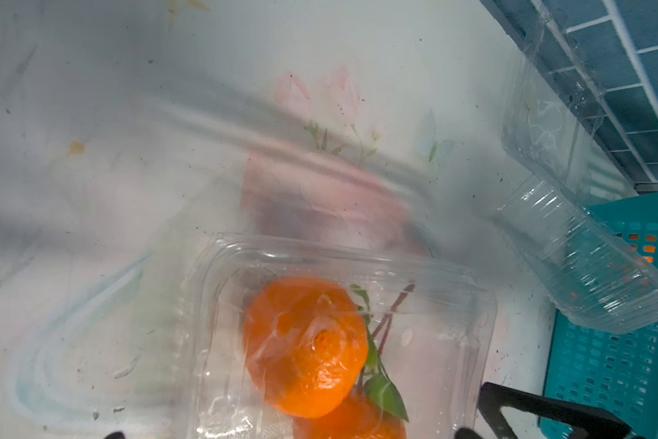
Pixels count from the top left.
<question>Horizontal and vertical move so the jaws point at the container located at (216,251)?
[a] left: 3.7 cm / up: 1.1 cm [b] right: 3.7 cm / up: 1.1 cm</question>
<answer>a</answer>
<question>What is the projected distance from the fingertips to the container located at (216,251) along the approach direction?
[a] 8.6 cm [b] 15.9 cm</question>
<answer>a</answer>
